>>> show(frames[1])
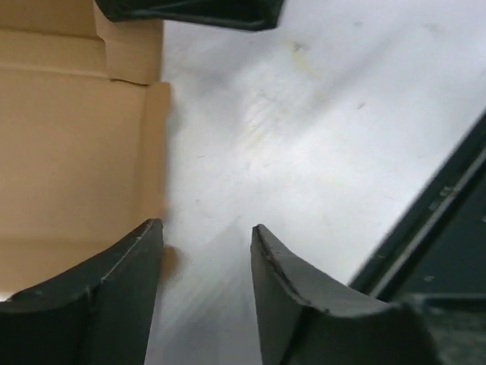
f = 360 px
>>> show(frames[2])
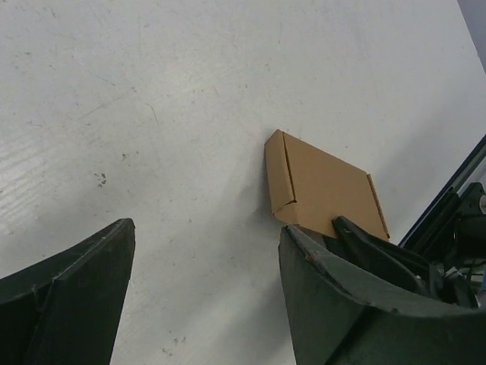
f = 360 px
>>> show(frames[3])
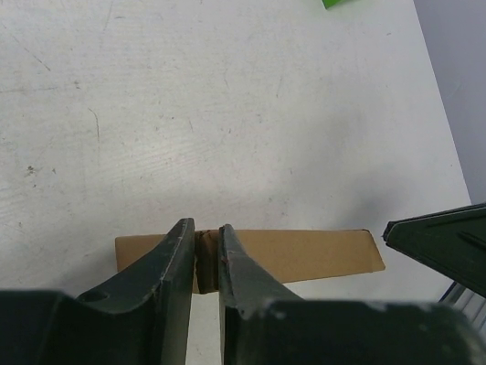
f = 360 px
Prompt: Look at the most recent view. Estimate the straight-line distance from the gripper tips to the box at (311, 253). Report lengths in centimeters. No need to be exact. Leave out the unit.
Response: 7

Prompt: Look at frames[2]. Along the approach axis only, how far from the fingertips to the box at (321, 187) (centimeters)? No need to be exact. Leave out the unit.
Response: 13

